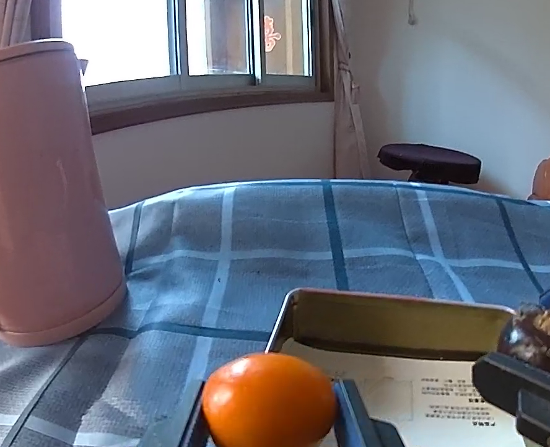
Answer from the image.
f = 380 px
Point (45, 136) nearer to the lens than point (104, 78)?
Yes.
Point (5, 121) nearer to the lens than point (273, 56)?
Yes.
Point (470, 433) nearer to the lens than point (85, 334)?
Yes.
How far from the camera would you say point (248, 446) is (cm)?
~8.1 centimeters.
